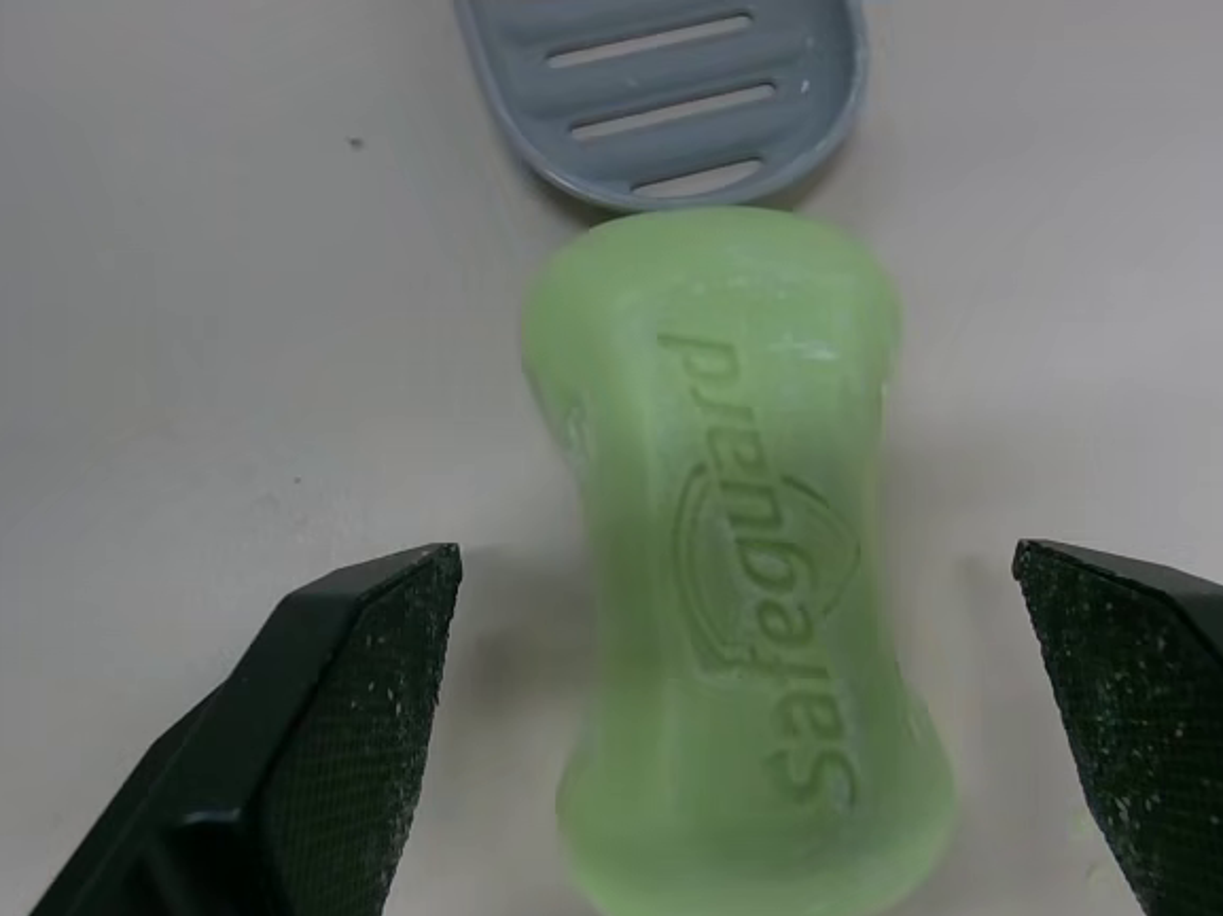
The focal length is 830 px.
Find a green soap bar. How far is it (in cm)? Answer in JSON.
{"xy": [757, 785], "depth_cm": 8.8}
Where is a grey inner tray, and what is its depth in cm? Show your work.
Pixel: (641, 104)
Endpoints: (492, 104), (859, 104)
Span in pixels = 859 - 492 = 367 px
True span: about 5.6 cm
Distance from the camera = focal length * true span / span in pixels = 830 * 5.6 / 367 = 12.7 cm
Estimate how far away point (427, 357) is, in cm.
11.7
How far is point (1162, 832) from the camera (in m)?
0.073
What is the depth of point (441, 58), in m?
0.128
